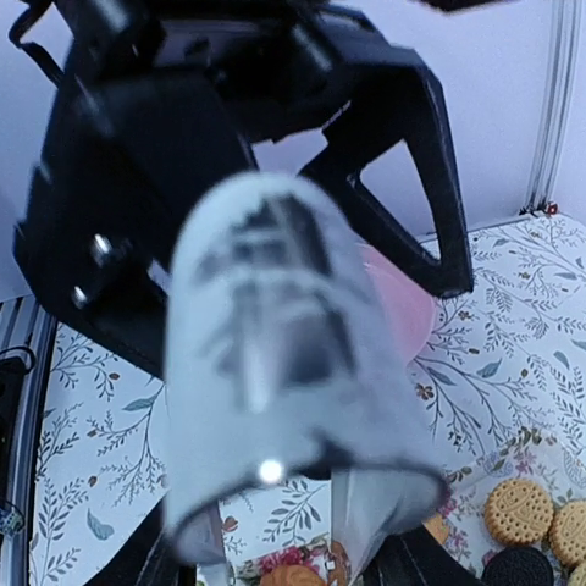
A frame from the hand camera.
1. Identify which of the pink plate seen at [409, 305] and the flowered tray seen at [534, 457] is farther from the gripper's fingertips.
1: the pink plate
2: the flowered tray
1
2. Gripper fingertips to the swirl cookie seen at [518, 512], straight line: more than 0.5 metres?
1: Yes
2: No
2
